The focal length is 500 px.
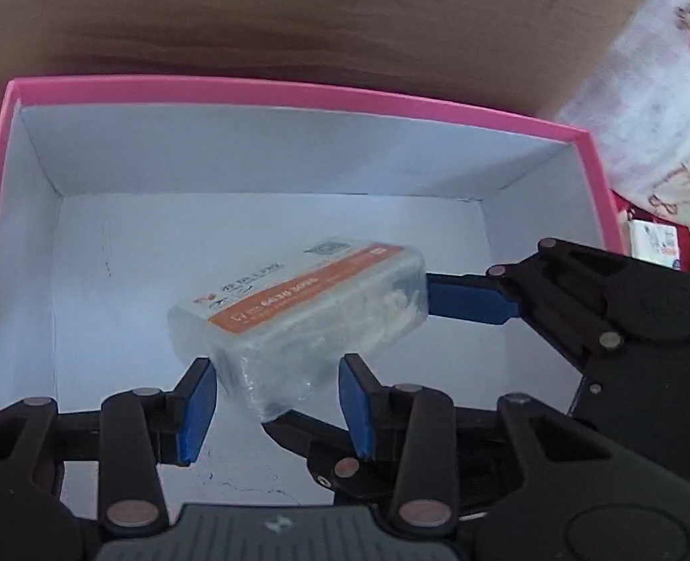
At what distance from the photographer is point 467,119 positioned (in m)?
0.22

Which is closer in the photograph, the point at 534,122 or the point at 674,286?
the point at 674,286

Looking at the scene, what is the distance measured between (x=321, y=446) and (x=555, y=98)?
245mm

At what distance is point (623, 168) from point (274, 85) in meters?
0.33

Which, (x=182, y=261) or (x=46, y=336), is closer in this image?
(x=46, y=336)

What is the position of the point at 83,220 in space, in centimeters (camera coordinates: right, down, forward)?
(-14.0, -3.1, 24.1)

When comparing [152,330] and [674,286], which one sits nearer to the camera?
[674,286]

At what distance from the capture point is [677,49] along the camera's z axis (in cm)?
26.1

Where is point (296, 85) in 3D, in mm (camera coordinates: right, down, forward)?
(-17, -76, 184)

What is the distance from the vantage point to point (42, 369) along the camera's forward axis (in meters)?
0.19

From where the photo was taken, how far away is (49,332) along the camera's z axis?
21.6 centimetres

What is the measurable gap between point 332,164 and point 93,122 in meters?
0.12

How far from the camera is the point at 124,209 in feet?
0.82

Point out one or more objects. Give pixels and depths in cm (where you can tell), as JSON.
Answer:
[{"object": "clear plastic case", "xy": [305, 308]}, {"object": "open pink box", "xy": [272, 89], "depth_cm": 18.2}, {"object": "small packet", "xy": [656, 241], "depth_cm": 40.2}]

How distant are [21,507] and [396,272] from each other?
146mm

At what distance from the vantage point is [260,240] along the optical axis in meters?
0.28

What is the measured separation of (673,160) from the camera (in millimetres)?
360

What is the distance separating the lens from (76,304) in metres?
0.23
